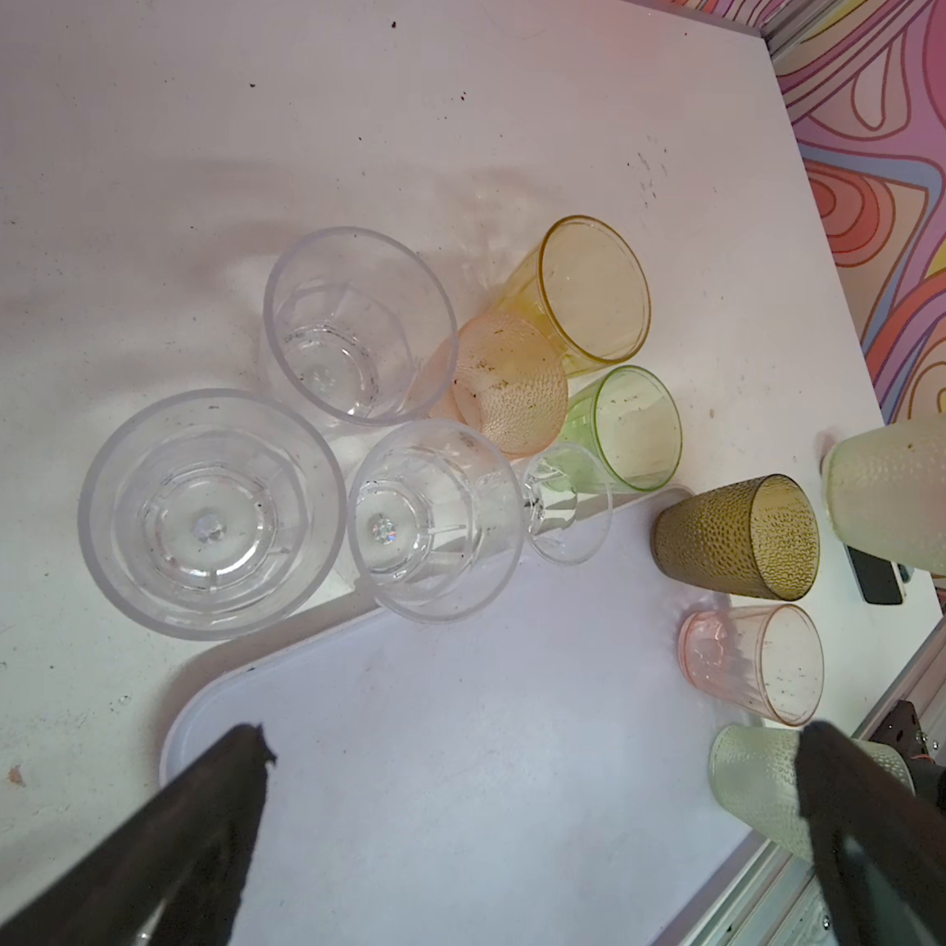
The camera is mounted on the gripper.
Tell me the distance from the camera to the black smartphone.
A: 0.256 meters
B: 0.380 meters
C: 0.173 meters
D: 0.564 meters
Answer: D
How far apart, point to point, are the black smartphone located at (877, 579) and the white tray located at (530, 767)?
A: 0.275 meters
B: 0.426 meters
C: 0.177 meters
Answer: B
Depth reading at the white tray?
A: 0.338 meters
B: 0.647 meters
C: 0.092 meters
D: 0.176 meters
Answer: A
